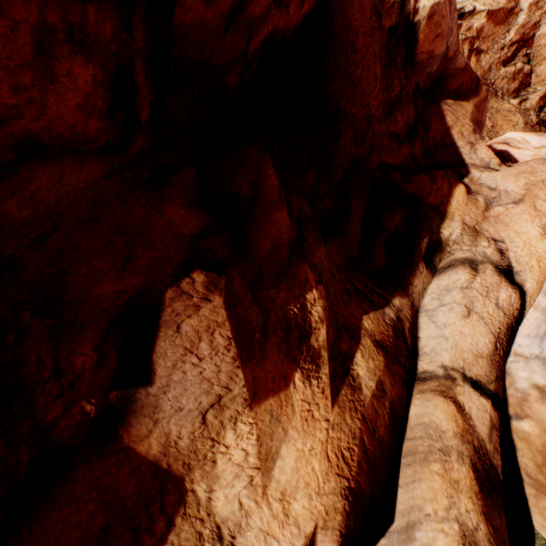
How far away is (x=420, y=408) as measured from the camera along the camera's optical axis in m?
3.97

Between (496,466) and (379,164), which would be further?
(379,164)

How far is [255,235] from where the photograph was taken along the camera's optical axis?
11.7ft

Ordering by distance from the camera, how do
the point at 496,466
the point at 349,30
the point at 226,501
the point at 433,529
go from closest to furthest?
the point at 226,501, the point at 433,529, the point at 496,466, the point at 349,30

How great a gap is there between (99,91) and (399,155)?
20.6ft

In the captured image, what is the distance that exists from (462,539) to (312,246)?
3.84m

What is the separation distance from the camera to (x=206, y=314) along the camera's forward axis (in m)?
2.63

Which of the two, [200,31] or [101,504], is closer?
[101,504]

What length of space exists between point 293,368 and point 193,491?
1551mm

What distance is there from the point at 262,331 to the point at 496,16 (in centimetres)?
2527

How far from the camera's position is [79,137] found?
2.53m

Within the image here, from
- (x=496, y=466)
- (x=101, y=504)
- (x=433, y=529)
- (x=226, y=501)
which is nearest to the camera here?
(x=101, y=504)

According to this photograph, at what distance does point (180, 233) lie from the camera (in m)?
2.86

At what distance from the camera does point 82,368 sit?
8.05 ft

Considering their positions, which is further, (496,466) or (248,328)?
(496,466)

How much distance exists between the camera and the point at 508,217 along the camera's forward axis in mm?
5980

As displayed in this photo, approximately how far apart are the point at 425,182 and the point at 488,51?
64.4 ft

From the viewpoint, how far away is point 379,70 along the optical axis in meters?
6.14

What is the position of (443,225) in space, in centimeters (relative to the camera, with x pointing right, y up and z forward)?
(352, 98, 565)

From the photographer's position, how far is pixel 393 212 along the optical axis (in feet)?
16.7

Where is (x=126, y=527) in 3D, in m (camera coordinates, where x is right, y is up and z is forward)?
(-1.29, -2.24, 2.40)

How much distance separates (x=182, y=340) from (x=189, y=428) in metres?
0.91

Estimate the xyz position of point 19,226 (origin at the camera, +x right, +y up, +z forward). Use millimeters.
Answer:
(-2172, 398, 2336)
